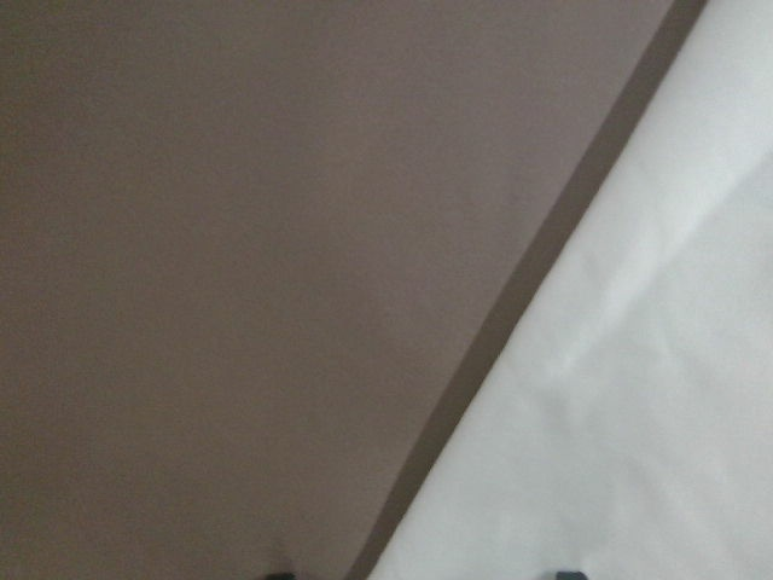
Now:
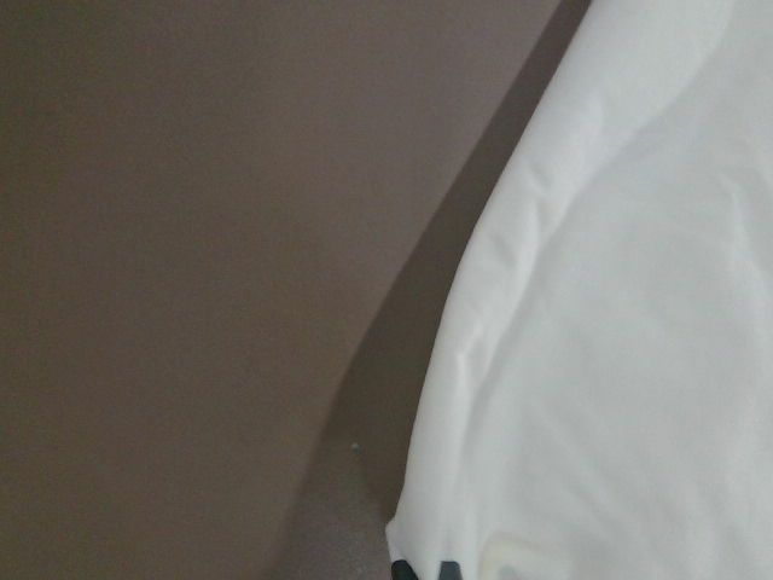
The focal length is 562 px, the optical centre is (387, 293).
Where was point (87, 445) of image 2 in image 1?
[110, 517]
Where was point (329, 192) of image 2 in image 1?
[408, 211]
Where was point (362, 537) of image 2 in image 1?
out of view
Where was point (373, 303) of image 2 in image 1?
[460, 348]
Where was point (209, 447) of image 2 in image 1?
[258, 523]
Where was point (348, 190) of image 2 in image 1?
[431, 209]
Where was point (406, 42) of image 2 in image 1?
[504, 31]
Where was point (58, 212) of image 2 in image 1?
[82, 231]
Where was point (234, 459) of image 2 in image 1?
[288, 538]
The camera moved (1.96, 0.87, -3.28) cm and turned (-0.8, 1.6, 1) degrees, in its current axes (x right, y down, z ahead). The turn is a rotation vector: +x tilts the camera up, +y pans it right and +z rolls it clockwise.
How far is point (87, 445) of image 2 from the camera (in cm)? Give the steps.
In image 1: (110, 517)
Lens distortion: small
With the camera's turn undone = (110, 517) rotated by (0.8, -1.6, -1) degrees = (96, 516)
Disparity in y = 516 - 445 = 71 px
Pixels from centre = 516 - 293 = 223 px
Depth = (focal length × move down - pixels from centre × move ahead) / disparity = (562 × 0.87 - 223 × (-3.28)) / 71 = (488.94 - (-731.44)) / 71 = 1220.38 / 71 = 17.2 cm
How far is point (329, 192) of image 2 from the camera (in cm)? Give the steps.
In image 1: (408, 211)
Lens distortion: small
With the camera's turn undone = (408, 211) rotated by (0.8, -1.6, -1) degrees = (391, 203)
Disparity in x = 391 - 329 = 62 px
Pixels from centre = 391 - 387 = 4 px
Depth = (focal length × move right - pixels from centre × move ahead) / disparity = (562 × 1.96 - 4 × (-3.28)) / 62 = (1101.52 - (-13.12)) / 62 = 1114.64 / 62 = 18.0 cm
